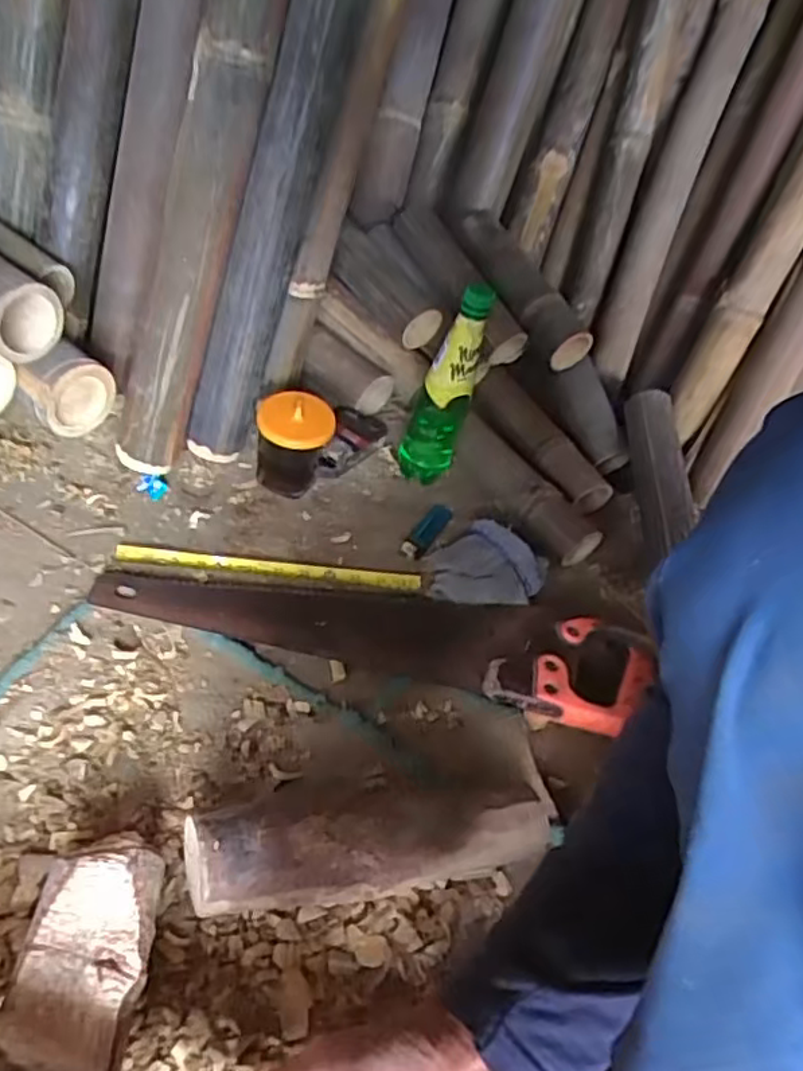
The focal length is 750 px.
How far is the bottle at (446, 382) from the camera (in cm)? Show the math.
Endpoints: (488, 285), (415, 479)
Actual size ≈ 21.3 cm
Size in pixels = √((488 - 415)² + (479 - 285)²) = 207 px
Depth = focal length · actual size / size in pixels = 750 · 21.3 / 207 = 77.2 cm
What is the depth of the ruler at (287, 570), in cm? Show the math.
Endpoints: (113, 553), (422, 584)
Actual size ≈ 30.6 cm
Size in pixels = √((422 - 113)² + (584 - 553)²) = 311 px
Depth = focal length · actual size / size in pixels = 750 · 30.6 / 311 = 73.8 cm
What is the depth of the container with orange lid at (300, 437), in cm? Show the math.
Endpoints: (294, 389), (294, 498)
Actual size ≈ 11.4 cm
Size in pixels = 498 - 389 = 109 px
Depth = focal length · actual size / size in pixels = 750 · 11.4 / 109 = 78.4 cm
